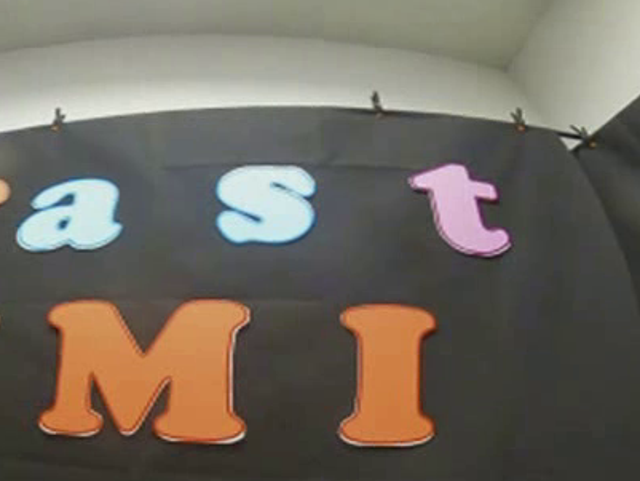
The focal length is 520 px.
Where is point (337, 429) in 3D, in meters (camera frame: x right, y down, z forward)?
(0.038, 0.353, 0.806)

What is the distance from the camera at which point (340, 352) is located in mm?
885

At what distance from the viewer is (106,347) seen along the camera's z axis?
0.83 meters

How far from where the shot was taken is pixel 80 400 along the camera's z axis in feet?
2.54

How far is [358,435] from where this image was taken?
0.81 meters

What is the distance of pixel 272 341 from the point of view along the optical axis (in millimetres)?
877

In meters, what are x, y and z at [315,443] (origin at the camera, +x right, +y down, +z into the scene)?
(0.002, 0.377, 0.787)

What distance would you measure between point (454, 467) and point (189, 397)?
0.49 metres

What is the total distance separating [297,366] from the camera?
858 mm

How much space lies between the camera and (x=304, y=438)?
2.589ft

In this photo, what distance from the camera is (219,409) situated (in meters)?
0.80

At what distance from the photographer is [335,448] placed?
78.7cm

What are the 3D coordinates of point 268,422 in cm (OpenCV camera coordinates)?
(-7.8, 34.1, 79.5)
